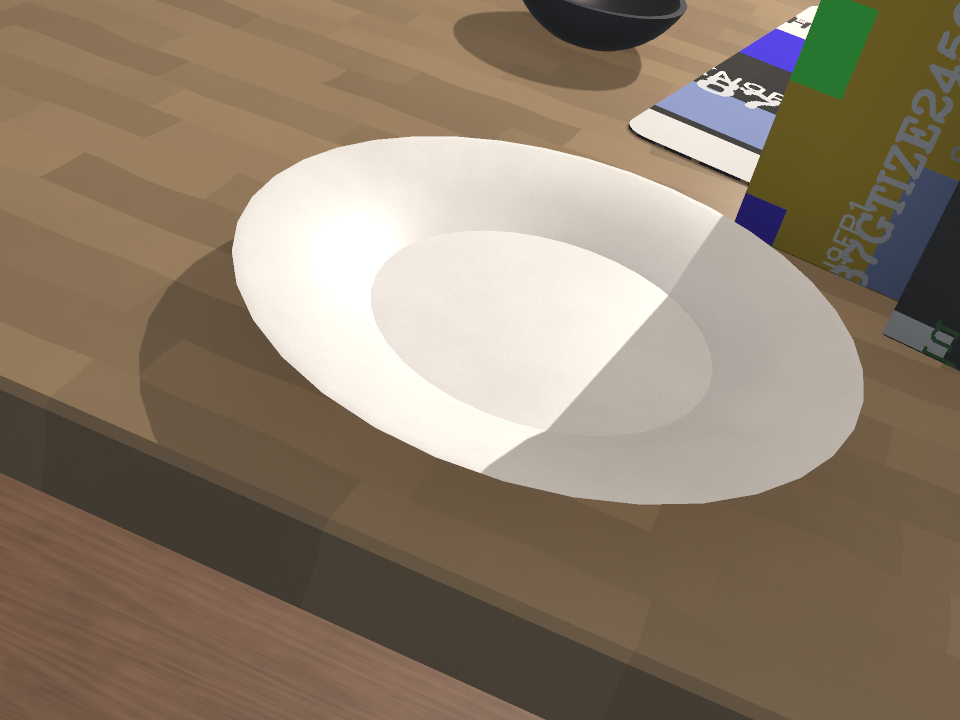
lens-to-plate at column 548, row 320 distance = 307 mm
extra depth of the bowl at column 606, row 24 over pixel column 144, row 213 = 162 mm
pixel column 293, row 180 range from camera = 315 mm
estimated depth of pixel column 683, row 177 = 413 mm
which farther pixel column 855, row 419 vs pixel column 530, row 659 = Pixel column 855, row 419
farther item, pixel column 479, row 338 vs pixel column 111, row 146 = Pixel column 111, row 146
